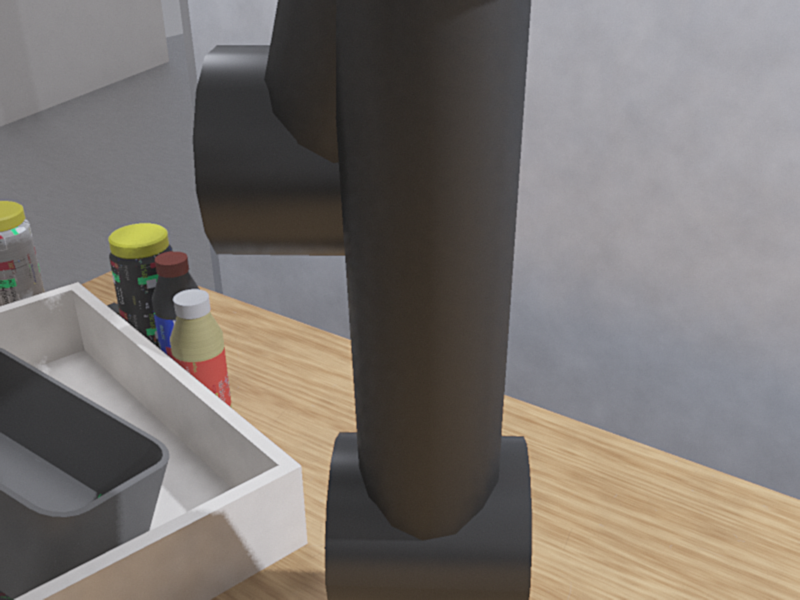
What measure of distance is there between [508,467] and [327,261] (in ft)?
2.301

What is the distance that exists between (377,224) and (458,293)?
0.151ft

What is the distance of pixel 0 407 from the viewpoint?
0.725 meters

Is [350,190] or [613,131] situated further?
[613,131]

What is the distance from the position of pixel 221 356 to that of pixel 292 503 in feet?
0.607

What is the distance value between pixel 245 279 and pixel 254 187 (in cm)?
89.1

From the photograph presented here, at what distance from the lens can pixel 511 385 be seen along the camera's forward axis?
3.448 feet

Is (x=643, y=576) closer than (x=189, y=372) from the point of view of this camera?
Yes

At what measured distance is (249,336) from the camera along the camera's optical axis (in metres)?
0.955

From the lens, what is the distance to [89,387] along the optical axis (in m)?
0.864

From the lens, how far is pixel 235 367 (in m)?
0.899

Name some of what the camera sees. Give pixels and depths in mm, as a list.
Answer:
- bottle (200,343): 761 mm

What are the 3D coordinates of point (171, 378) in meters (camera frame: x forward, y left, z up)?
(0.755, 0.197, -0.068)

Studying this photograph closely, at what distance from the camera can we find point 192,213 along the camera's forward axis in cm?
344.6

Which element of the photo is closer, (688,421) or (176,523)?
(176,523)

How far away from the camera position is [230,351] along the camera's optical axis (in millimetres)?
927

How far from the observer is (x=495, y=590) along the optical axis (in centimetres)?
46.7

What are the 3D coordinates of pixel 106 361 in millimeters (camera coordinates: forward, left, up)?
(882, 295, -62)
